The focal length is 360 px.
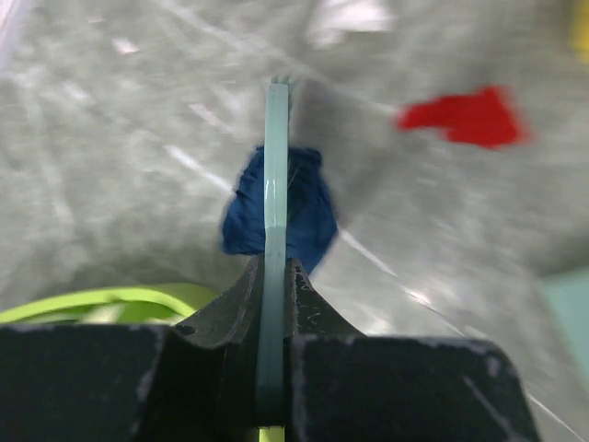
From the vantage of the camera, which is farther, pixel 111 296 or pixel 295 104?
pixel 295 104

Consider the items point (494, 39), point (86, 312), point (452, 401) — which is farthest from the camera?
point (86, 312)

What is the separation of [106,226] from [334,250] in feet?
0.680

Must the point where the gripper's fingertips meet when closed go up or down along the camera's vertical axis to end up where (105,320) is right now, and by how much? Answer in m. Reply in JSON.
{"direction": "down", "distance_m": 0.052}

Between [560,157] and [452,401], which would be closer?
[452,401]

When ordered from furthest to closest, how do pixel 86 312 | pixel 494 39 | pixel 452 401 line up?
1. pixel 86 312
2. pixel 494 39
3. pixel 452 401

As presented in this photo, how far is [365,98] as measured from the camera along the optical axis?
10.22 inches

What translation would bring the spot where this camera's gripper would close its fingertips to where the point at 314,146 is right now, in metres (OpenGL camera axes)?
(0.022, 0.076, -0.124)

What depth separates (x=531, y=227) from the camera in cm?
25.2

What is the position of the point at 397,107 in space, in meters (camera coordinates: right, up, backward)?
(0.074, 0.083, -0.256)

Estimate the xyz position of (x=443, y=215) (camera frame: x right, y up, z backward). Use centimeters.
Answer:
(11.0, 0.5, -26.3)

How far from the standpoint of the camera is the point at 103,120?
1.007 ft

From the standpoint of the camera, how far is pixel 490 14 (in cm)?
23.4

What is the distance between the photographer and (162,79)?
0.949ft

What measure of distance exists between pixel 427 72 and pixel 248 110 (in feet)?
0.436

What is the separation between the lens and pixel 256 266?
0.410 feet

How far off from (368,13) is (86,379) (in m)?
0.267

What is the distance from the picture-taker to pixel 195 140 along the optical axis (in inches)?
11.52

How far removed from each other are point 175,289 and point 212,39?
0.626 feet

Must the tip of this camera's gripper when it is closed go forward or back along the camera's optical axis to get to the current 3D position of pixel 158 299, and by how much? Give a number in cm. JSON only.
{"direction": "forward", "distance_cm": 8.2}

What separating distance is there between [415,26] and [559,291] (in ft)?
0.689

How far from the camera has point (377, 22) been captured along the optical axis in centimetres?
24.3

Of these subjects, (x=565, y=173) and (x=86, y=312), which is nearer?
(x=565, y=173)

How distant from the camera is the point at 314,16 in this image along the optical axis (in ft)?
0.842

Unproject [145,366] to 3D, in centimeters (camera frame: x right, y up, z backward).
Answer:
(-1.4, -1.3, -3.3)

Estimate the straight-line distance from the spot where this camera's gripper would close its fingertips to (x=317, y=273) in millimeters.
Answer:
145

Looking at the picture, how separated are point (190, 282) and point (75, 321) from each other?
0.315 feet
